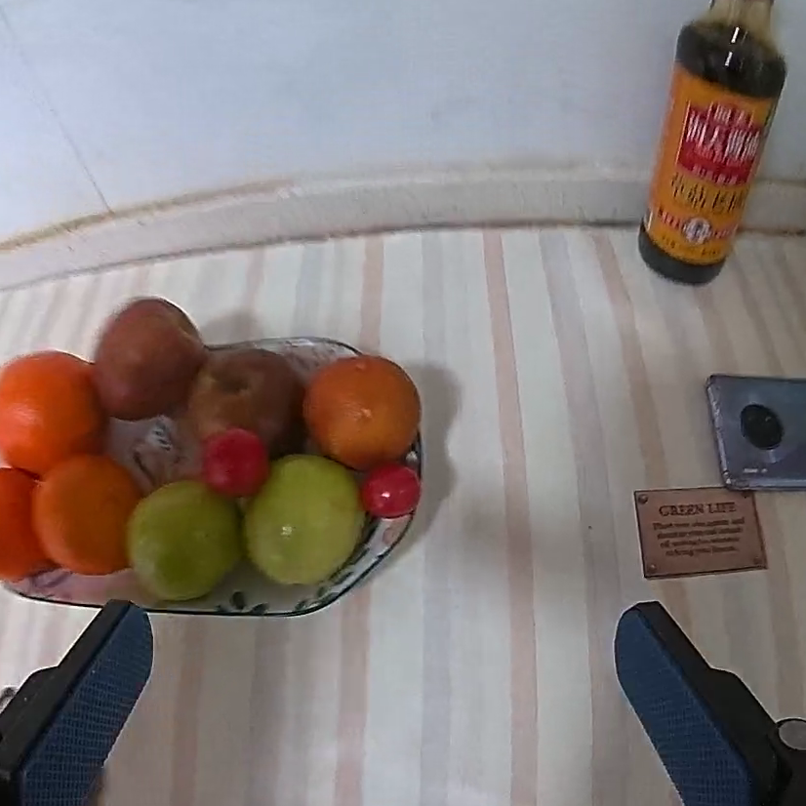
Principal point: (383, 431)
Using the camera axes x right, y down, z forward, what are the x, y, z coordinates of the sauce bottle in m?
0.178, -0.187, 0.227
Tell me the coordinates of the phone in the camera's frame of reference, where the axes are x right, y down, z forward, in m.
0.235, -0.003, 0.295
